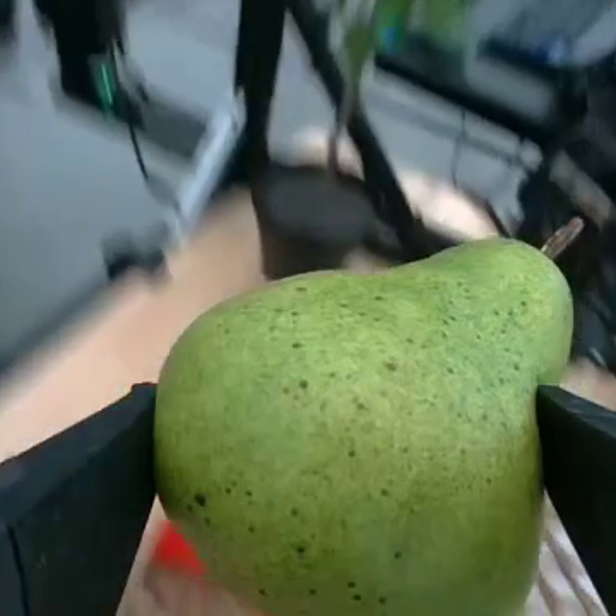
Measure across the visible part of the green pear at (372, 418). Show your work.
Actual size ≈ 6.6 cm
Opposite edges: (156, 418), (536, 418)
Size in pixels = 536 − 156 = 380 px
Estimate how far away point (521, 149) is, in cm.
83.3
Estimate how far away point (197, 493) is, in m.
0.09
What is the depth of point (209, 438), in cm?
8.8
